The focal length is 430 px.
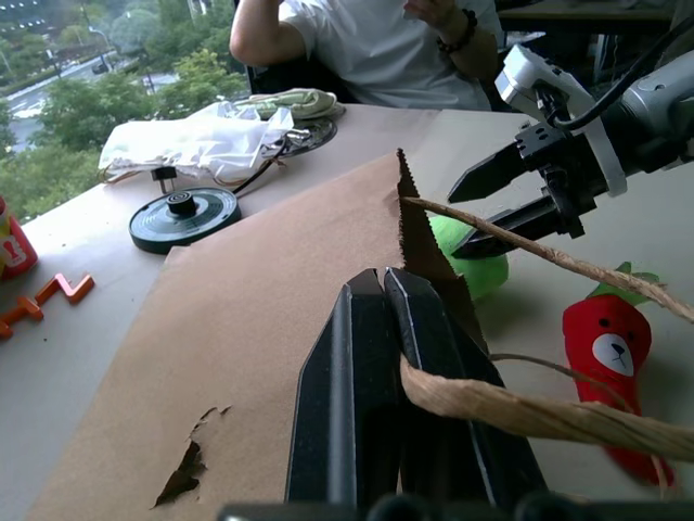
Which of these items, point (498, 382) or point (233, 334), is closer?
point (498, 382)

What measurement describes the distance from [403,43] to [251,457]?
0.94 meters

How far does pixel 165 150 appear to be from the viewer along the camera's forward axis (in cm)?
54.5

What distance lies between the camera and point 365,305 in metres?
0.07

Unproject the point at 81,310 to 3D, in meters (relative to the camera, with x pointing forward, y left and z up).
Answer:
(0.371, 0.235, -0.040)

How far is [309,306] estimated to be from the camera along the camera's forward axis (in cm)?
13.5

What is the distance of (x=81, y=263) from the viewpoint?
42.6 centimetres

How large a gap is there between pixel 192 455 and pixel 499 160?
0.25 meters

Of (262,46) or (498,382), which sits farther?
(262,46)

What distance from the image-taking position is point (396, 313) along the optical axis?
7.4 cm

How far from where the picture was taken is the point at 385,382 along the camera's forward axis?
0.06m

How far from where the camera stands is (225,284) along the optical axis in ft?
0.58

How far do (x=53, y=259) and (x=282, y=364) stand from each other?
1.397ft

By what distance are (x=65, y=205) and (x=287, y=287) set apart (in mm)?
513

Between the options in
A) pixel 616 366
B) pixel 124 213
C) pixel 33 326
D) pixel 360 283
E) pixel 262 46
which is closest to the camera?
pixel 360 283

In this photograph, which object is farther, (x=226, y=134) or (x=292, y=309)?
(x=226, y=134)

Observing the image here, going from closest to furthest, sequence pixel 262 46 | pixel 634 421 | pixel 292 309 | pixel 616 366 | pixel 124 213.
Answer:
1. pixel 634 421
2. pixel 292 309
3. pixel 616 366
4. pixel 124 213
5. pixel 262 46

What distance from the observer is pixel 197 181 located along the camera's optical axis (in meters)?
0.53

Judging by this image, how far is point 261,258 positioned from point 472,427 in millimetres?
127

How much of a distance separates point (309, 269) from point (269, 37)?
895 mm

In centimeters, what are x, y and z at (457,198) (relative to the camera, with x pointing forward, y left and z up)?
(31.1, -7.8, 4.9)

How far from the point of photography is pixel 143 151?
1.812ft

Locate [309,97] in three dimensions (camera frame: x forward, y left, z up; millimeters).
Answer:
(674, 63, 266)
